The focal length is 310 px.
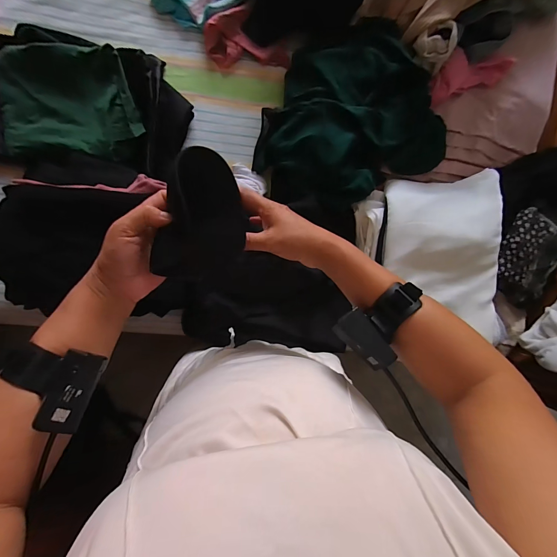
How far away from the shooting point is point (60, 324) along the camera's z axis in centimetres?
30.4

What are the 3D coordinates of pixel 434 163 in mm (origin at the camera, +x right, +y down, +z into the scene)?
(352, -257, 700)

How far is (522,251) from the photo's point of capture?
689mm

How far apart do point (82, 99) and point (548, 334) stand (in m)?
1.08

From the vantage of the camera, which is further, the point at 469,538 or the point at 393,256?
the point at 393,256

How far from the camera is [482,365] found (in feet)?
0.94

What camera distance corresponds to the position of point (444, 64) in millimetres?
631

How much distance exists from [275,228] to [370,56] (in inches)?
18.78

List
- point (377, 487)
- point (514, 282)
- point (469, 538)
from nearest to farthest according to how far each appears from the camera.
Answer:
point (469, 538), point (377, 487), point (514, 282)

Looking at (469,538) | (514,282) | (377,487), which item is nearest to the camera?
(469,538)

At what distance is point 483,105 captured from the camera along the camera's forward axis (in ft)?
2.18

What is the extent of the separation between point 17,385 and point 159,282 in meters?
0.16

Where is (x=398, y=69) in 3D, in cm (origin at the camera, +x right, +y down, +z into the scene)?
(22.8, -39.1, 60.0)

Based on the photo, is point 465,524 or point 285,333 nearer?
point 465,524

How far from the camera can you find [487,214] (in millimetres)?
628

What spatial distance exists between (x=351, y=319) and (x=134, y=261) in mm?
239

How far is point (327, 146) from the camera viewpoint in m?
0.59

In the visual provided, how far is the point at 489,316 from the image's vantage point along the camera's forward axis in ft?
2.04

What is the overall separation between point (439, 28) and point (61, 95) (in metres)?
0.72

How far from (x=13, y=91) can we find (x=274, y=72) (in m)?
0.51

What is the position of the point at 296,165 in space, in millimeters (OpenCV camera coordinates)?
(37, -223, 630)

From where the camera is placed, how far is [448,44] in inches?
23.12

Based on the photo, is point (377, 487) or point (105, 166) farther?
point (105, 166)
